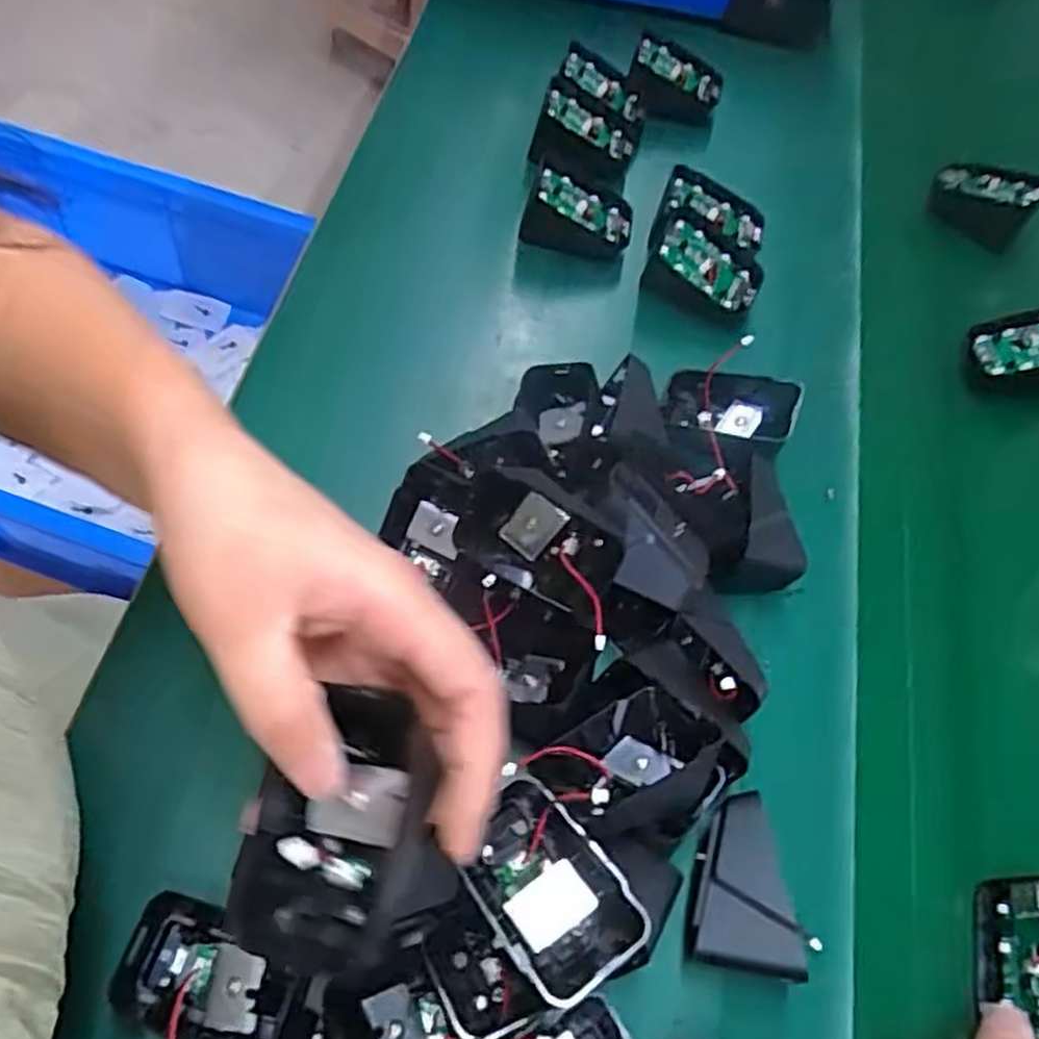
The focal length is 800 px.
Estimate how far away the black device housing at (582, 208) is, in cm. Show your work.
Edge pixels: (525, 203), (631, 232)
Real span ≈ 6.9 cm
Span in pixels = √((631 - 525)² + (232 - 203)²) = 110 px
Depth = focal length · real span / span in pixels = 800 · 6.9 / 110 = 50.2 cm
